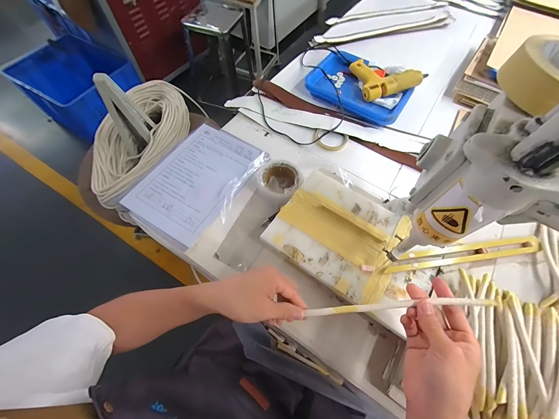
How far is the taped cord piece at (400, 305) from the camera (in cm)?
31.6
